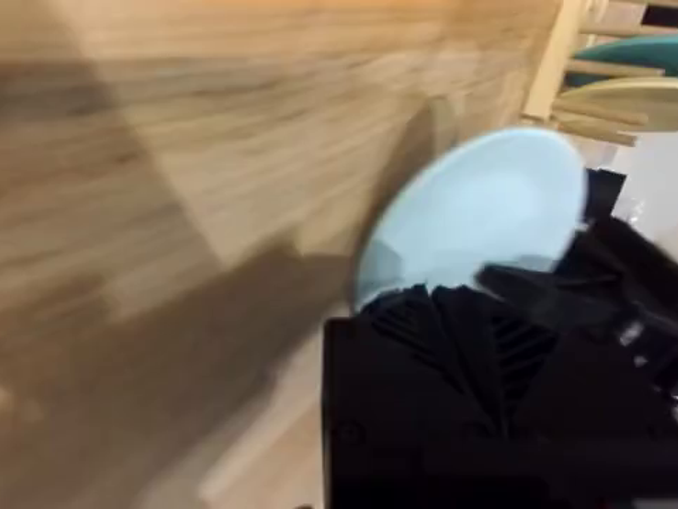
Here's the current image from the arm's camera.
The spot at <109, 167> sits 8.8 cm from the camera.
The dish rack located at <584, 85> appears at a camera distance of 35.7 cm.
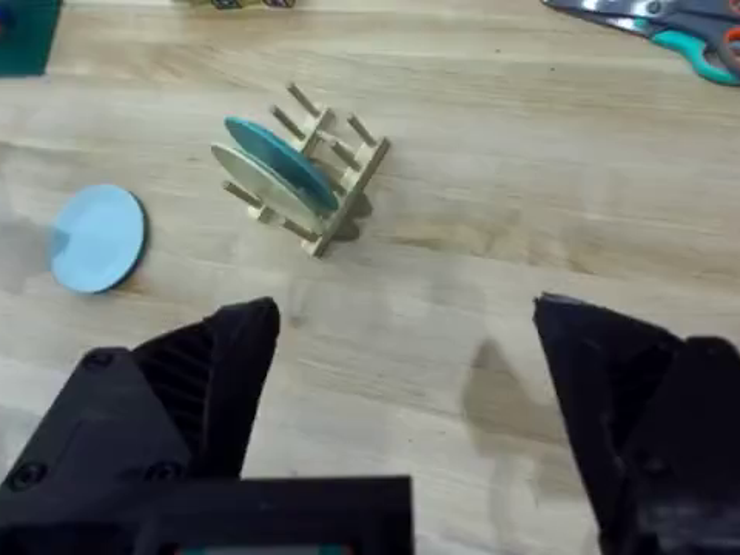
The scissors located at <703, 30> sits 43.3 cm from the camera.
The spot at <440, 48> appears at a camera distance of 52.6 cm.
